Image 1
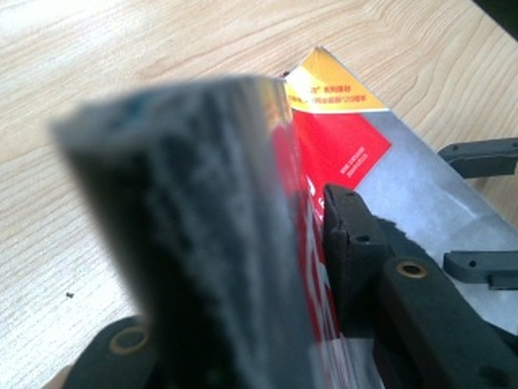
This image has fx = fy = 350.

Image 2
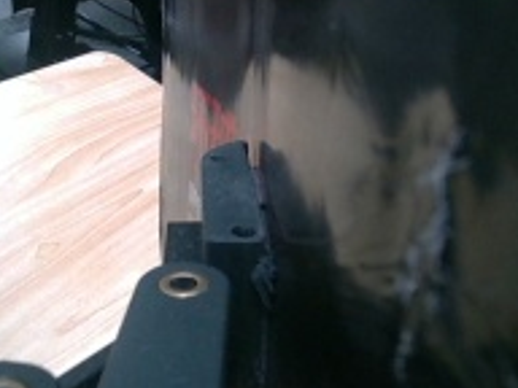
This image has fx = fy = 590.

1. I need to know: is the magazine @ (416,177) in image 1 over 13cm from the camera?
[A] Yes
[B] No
A
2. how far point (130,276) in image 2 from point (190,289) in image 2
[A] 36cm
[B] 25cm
A
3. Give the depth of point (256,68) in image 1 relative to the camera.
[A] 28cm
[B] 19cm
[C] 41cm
B
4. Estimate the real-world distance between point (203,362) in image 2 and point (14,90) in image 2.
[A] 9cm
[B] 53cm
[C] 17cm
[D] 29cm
B
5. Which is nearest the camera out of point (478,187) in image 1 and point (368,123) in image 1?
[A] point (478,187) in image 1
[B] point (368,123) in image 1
B
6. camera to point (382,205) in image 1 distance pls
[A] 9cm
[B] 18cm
B
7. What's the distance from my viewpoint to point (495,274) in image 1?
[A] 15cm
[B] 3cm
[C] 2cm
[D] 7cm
A
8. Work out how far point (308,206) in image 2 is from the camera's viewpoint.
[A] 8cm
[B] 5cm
A
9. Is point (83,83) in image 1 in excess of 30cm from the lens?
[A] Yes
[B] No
B
